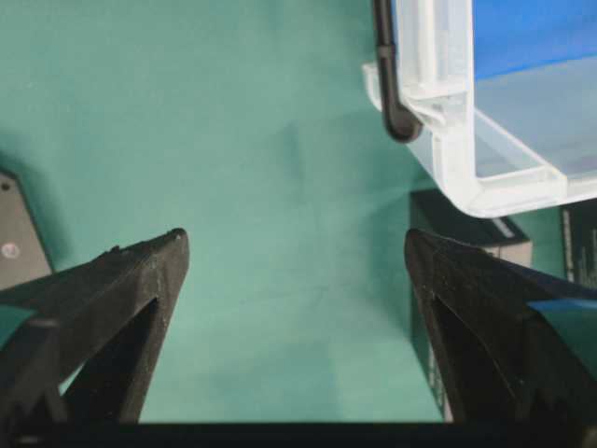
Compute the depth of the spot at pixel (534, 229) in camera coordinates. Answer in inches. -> Roughly 18.2 in.
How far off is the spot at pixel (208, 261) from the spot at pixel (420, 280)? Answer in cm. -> Roughly 30.3 cm.
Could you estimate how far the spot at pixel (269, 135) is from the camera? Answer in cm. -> Roughly 40.0 cm.
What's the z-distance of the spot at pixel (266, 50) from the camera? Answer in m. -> Roughly 0.375 m.
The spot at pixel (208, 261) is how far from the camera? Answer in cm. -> Roughly 43.7 cm.
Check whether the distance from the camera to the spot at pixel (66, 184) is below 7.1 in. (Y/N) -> N.
